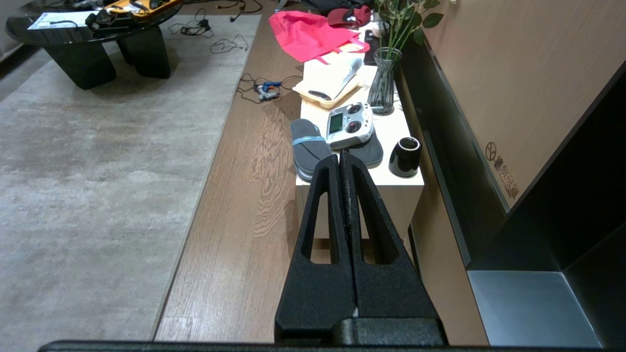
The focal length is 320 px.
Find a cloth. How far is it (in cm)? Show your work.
Position in the image: (307, 38)
Edges: (274, 35), (357, 39)
Size in pixels = sqrt((357 - 274)^2 + (39 - 35)^2) = 83 px
Actual size ≈ 39.9 cm
Distance = focal length * actual size / size in pixels = 320 * 39.9 / 83 = 153.8 cm
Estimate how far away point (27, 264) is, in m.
1.18
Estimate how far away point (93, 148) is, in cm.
161.3
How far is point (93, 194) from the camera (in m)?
1.41
